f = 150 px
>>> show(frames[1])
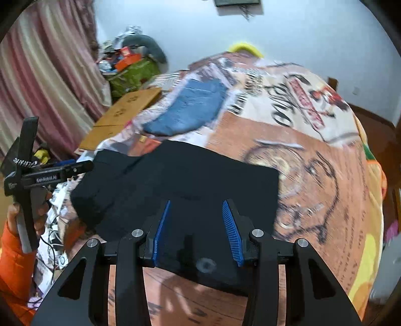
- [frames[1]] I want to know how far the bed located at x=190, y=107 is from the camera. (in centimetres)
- ~50.7 centimetres
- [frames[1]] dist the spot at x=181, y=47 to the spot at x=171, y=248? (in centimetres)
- ~174.6 centimetres
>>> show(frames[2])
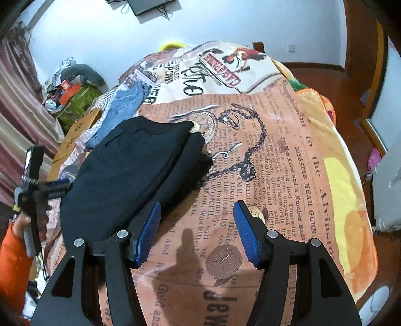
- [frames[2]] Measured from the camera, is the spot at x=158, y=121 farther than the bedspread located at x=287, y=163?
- yep
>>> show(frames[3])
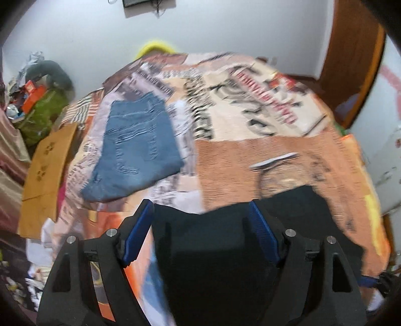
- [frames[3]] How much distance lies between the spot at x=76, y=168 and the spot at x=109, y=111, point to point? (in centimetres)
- ~23.8 centimetres
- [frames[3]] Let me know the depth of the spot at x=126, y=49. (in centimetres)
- ~93.2 centimetres
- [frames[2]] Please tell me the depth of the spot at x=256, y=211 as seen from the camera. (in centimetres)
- ~17.1 centimetres
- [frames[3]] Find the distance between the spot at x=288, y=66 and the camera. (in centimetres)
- ~141.1 centimetres
